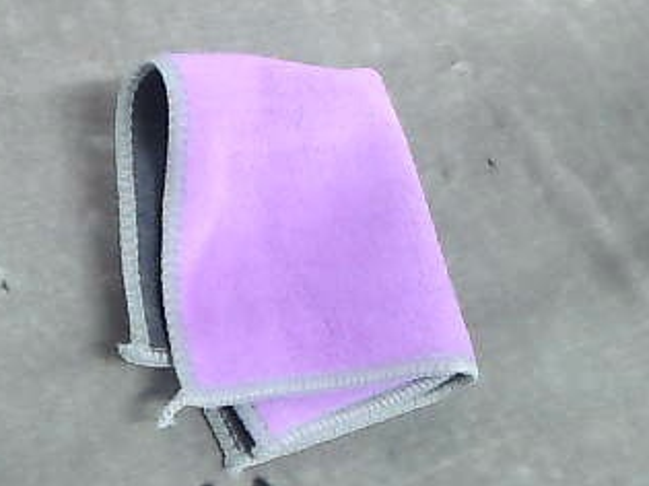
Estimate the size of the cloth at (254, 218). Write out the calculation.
Real span ≈ 14.2 cm
Edge pixels: (202, 53), (324, 438)
Span in pixels = √((324 - 202)² + (438 - 53)²) = 404 px
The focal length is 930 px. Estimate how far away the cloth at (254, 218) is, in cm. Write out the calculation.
Depth = focal length × real span / span in pixels = 930 × 14.2 / 404 = 32.7 cm
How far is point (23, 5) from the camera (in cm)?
37.0
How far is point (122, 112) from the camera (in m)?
0.333
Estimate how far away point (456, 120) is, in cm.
41.4
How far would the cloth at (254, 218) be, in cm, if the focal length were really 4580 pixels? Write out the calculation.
Depth = focal length × real span / span in pixels = 4580 × 14.2 / 404 = 161.0 cm
